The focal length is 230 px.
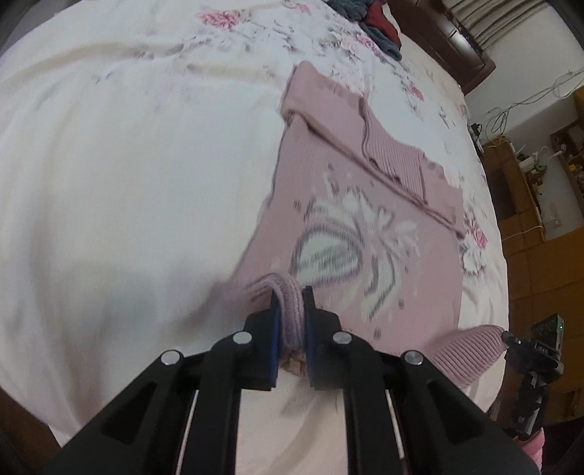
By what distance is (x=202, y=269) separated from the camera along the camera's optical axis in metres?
0.17

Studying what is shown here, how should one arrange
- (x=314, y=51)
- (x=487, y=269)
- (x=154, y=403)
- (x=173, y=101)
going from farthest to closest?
(x=487, y=269) → (x=314, y=51) → (x=173, y=101) → (x=154, y=403)

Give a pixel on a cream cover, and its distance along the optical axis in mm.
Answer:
(119, 177), 154 mm

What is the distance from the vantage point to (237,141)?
0.23m

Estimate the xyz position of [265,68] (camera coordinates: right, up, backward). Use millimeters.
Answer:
(-40, 262, -290)

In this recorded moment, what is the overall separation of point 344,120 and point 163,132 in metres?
0.29

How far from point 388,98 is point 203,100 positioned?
525mm

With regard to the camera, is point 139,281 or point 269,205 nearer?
point 139,281

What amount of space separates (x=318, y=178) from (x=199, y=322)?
0.662 ft

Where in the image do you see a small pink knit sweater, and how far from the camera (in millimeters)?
[366, 231], 281 millimeters

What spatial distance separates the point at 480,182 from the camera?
749mm

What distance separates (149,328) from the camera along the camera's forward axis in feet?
0.45

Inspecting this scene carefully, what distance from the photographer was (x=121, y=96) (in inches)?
6.63

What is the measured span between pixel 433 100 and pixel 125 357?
1.20 meters

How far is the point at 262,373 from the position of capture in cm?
6.8

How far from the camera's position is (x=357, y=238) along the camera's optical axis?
0.880 ft

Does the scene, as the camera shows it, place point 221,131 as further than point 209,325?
Yes

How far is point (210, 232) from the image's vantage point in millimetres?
185

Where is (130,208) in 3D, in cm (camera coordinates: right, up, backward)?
(-12.9, 2.3, -15.4)
